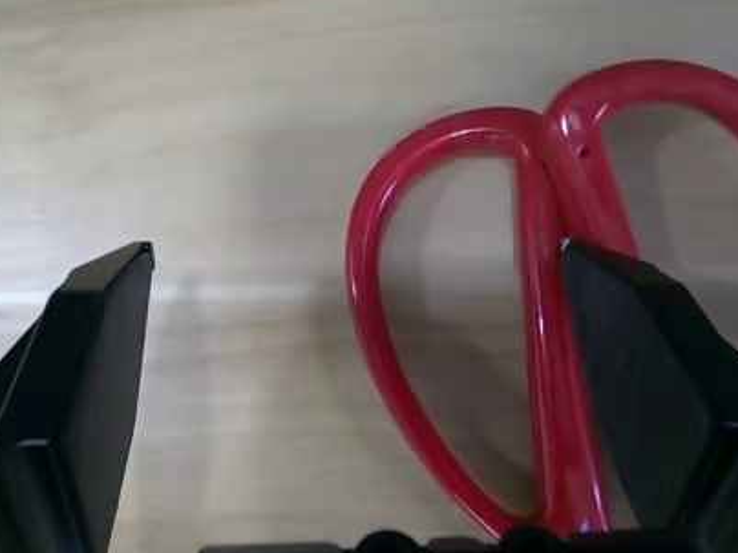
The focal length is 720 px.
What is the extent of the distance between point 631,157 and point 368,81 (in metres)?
0.06

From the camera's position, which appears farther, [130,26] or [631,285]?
[130,26]

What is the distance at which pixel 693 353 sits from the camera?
93mm

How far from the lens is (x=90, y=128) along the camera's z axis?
0.558 ft

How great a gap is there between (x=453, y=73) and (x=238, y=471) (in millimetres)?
96

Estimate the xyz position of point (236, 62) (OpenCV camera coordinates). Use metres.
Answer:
(-0.031, -0.049, 0.163)

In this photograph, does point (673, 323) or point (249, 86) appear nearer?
point (673, 323)

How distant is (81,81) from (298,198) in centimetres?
6.5

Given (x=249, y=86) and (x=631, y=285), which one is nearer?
(x=631, y=285)

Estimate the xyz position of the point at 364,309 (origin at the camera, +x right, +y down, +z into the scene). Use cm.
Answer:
(-0.1, 0.7, 14.6)

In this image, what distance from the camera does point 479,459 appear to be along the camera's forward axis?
0.15 m

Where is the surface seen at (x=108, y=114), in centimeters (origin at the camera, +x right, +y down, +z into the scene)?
(-6.3, -3.9, 16.9)

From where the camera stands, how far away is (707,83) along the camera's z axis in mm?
136

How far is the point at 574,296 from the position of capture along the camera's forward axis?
13.1cm

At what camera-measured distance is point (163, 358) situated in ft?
0.53

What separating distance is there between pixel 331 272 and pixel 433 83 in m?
0.05

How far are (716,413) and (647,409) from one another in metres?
0.02

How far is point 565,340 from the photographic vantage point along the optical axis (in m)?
0.14

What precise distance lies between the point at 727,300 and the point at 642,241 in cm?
1.9

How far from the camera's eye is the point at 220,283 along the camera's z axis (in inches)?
6.28

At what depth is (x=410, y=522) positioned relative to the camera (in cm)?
14.6
